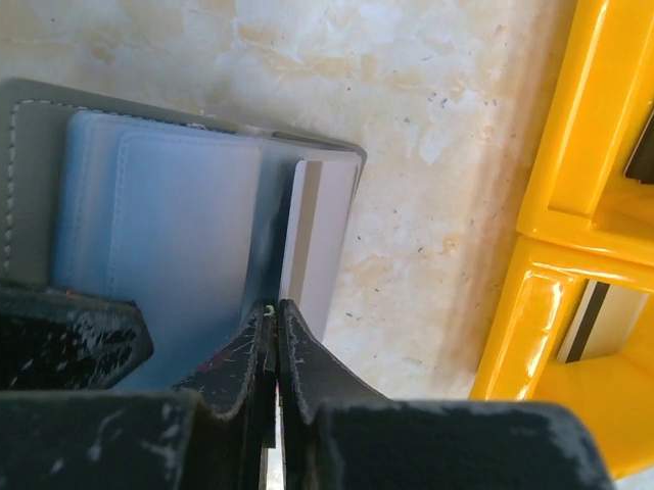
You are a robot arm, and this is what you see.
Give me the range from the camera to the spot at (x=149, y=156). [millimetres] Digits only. 90
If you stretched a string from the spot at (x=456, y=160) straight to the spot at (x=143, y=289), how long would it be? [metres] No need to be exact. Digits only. 0.17
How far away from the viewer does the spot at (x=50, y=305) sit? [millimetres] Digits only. 74
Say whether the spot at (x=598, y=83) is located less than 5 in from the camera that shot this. No
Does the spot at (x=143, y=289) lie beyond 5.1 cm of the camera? Yes
